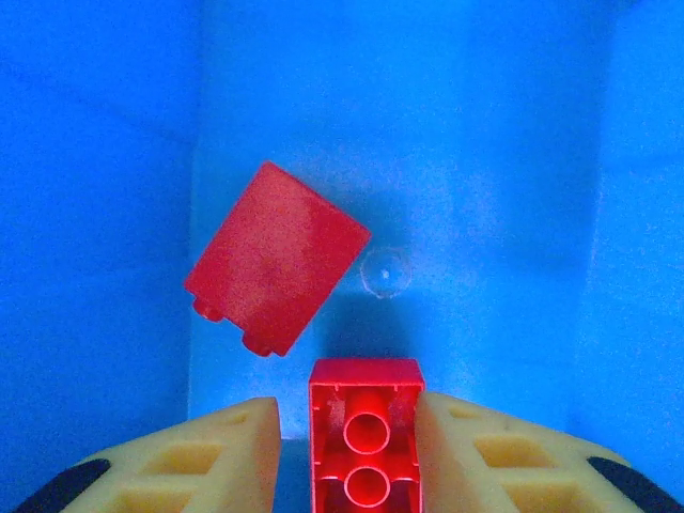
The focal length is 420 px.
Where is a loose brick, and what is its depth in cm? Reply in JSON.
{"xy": [277, 257], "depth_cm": 10.7}
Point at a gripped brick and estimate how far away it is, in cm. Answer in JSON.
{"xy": [366, 460], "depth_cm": 10.6}
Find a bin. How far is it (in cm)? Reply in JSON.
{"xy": [513, 160], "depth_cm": 12.7}
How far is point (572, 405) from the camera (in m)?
0.132
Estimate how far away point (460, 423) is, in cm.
7.4
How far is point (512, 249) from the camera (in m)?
0.130
